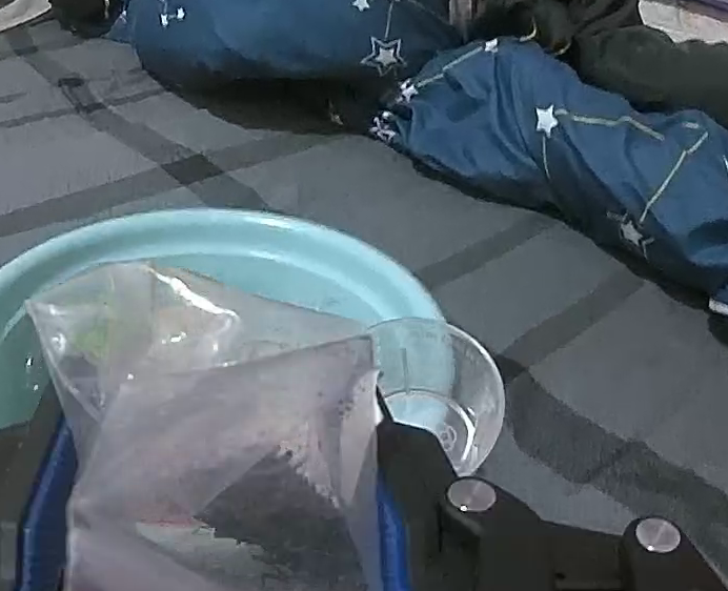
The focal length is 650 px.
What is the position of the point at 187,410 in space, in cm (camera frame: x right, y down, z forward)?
(-2.6, 1.8, 9.6)

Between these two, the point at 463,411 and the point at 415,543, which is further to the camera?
the point at 463,411

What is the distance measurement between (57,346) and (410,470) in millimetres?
62

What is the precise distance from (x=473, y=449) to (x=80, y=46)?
1248 mm

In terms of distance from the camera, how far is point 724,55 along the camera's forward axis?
599 millimetres

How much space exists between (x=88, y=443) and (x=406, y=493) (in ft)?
0.16

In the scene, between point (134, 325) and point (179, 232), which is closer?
point (134, 325)

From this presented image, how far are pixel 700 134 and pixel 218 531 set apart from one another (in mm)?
561

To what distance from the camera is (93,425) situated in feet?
0.31

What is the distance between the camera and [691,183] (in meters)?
0.49

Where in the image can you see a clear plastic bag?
[226, 517]

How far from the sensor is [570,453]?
397mm

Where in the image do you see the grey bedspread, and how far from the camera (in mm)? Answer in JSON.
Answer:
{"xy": [121, 149], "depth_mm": 729}

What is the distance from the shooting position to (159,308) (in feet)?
0.36

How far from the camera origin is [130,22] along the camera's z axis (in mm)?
1016

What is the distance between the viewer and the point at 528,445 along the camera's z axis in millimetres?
406

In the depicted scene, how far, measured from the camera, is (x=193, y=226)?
1.423 ft

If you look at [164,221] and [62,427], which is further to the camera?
[164,221]

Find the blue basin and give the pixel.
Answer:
[16, 328]

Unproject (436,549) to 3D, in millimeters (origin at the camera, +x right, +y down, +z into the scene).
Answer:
(10, 33, 79)
